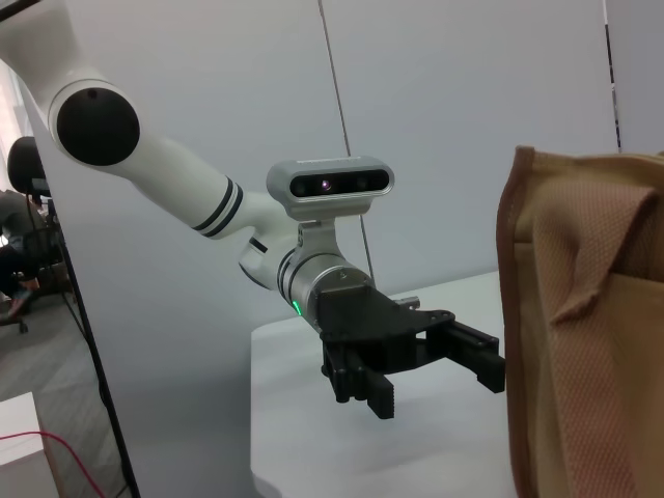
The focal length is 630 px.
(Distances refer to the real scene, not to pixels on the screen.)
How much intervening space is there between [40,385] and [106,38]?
247.7 cm

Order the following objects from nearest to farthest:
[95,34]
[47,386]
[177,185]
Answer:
[177,185] → [95,34] → [47,386]

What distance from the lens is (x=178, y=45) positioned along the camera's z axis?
823mm

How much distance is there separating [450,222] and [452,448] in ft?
1.475

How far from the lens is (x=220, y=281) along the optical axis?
881mm

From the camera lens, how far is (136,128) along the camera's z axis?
0.494 meters

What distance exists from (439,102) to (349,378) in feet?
1.906

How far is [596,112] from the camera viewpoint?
2.999ft

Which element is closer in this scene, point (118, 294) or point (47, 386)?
point (118, 294)

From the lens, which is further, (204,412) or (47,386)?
(47,386)

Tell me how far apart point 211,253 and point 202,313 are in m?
0.088

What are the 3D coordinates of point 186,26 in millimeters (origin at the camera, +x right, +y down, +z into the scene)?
(-198, -290, 820)

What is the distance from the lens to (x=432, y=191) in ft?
2.981

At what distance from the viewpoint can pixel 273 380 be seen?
726mm

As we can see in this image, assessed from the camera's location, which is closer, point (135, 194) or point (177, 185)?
point (177, 185)

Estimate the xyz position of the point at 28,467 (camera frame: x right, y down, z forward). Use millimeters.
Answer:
(-541, 378, 1104)

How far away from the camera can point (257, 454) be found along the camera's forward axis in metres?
0.581

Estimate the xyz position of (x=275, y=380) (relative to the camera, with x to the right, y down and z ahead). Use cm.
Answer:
(-7.3, 15.0, 72.5)

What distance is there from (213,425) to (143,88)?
1.584 ft

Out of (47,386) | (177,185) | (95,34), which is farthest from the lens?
(47,386)

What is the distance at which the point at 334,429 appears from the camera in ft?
1.959

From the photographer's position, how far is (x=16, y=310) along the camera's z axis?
410.3 cm

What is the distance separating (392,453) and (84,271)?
527 millimetres
